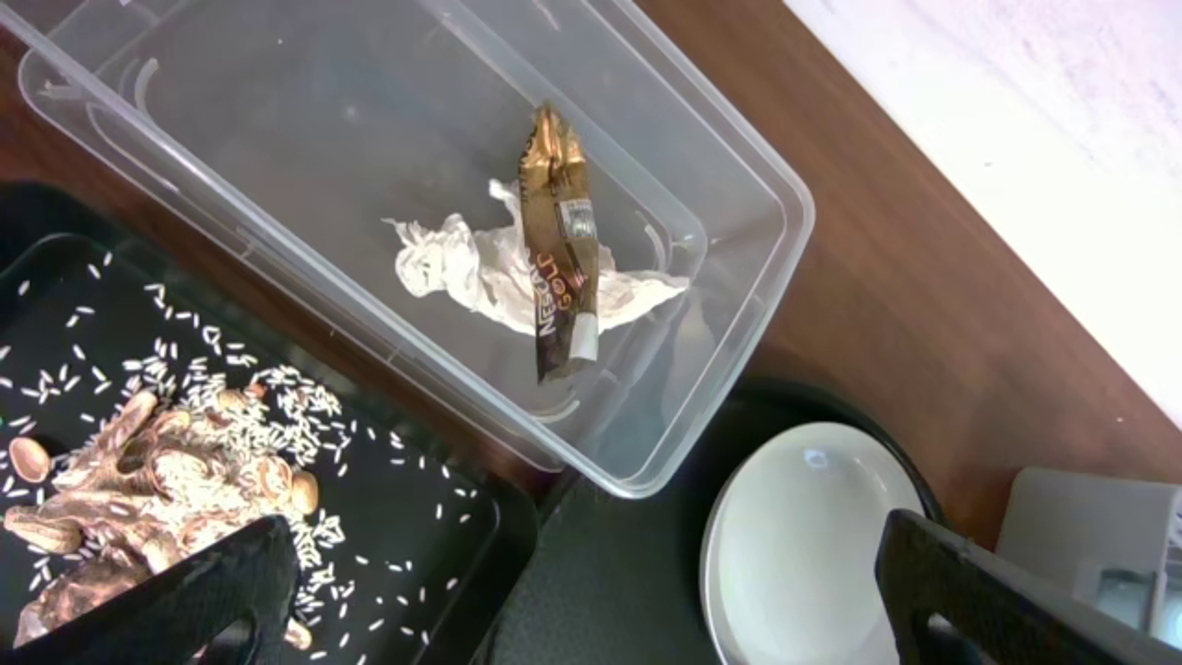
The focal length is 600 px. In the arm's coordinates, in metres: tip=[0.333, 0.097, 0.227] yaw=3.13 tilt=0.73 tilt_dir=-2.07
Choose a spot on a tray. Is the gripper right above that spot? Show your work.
Tray: pixel (436, 519)
Where the gripper would land: (413, 470)
Offset right in the picture ≈ 0.013 m
Offset up in the picture ≈ -0.025 m
Picture right, in the arm's axes = (cos(yaw), sin(yaw)) = (cos(3.13), sin(3.13)) = (-1.000, 0.012)
Picture up, in the arm's axes = (-sin(yaw), cos(yaw)) = (-0.012, -1.000)
Move = offset right · picture right + offset up · picture up = 0.013 · (-1.000, 0.012) + (-0.025) · (-0.012, -1.000) = (-0.013, 0.025) m
Target = tip + move = (0.333, 0.097) + (-0.013, 0.025) = (0.320, 0.122) m
Distance to move = √((-0.013)² + 0.025²) = 0.028 m
Lined up (within 0.02 m)? 0.028 ≥ 0.02, so no
